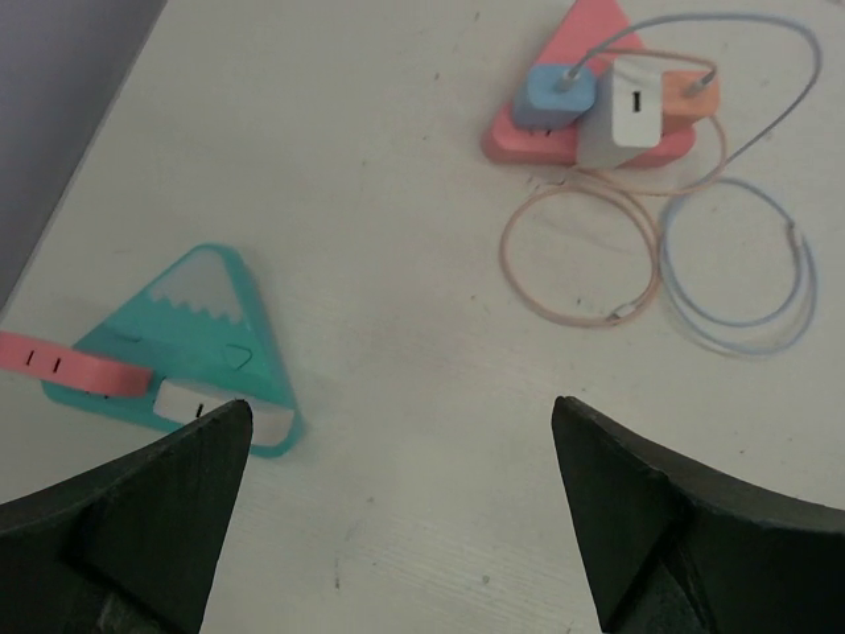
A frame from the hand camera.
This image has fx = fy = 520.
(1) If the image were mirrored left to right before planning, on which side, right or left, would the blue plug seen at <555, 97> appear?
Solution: Left
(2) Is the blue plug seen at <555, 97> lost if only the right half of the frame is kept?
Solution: No
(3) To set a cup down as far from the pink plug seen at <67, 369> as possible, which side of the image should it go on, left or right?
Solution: Right
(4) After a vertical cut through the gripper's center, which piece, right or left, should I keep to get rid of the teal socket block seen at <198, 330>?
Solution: Right
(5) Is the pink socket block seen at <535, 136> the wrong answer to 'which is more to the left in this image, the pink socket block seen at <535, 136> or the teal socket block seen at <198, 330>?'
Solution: Yes
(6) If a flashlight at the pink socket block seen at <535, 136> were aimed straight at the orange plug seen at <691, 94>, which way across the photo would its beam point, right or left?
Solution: Right
